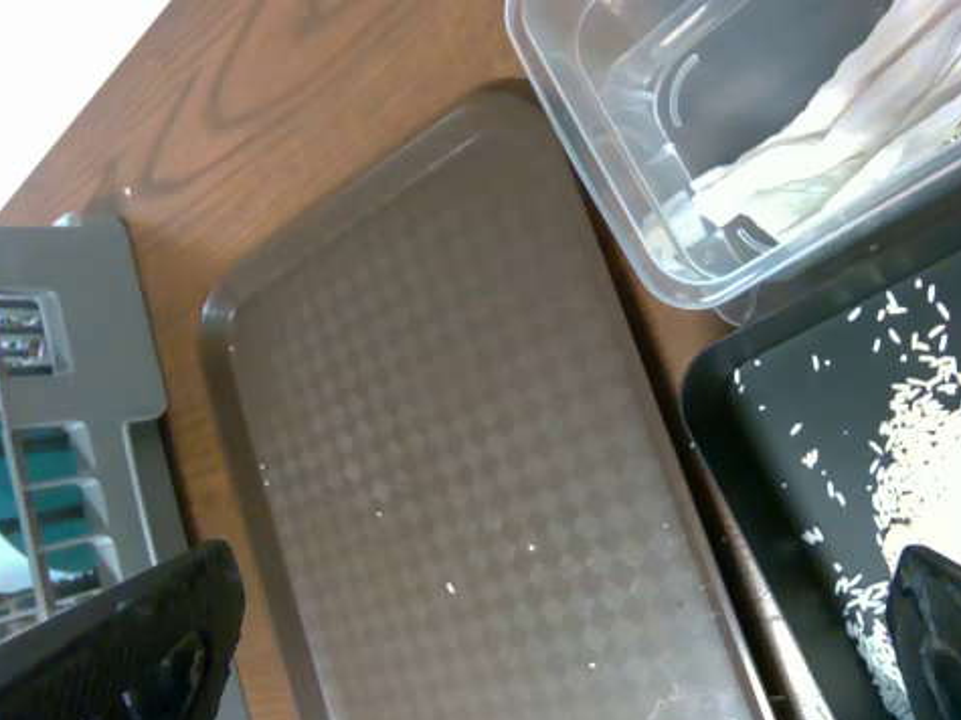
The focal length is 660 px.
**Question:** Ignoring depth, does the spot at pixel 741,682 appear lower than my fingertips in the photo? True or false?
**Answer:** True.

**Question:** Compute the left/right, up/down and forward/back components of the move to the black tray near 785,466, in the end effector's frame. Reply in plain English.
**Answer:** Move 0.095 metres to the right, 0.083 metres down and 0.161 metres forward.

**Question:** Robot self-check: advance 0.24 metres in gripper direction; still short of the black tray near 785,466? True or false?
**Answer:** false

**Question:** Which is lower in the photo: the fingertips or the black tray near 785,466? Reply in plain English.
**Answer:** In the photo, the fingertips appear lower than the black tray near 785,466.

